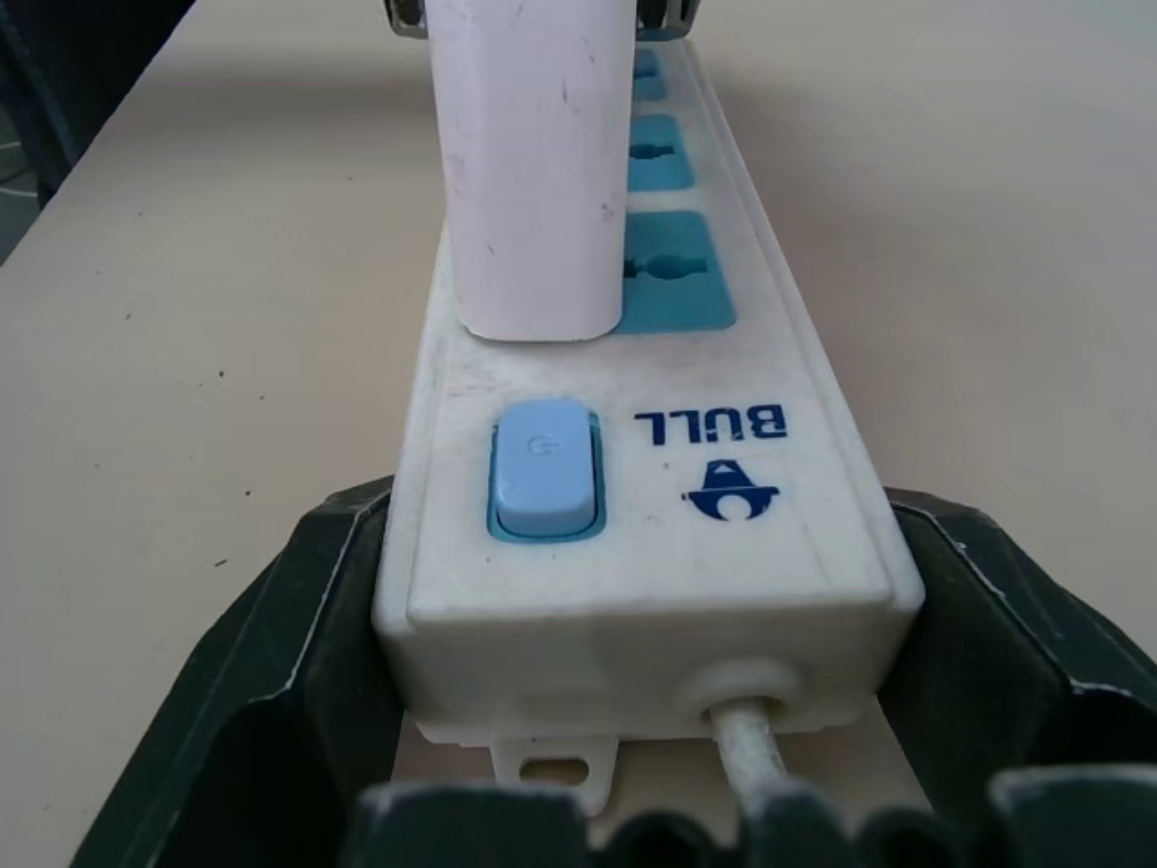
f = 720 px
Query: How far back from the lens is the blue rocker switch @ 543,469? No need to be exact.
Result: Approximately 8 cm.
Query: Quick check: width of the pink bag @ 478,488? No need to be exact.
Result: Not visible.
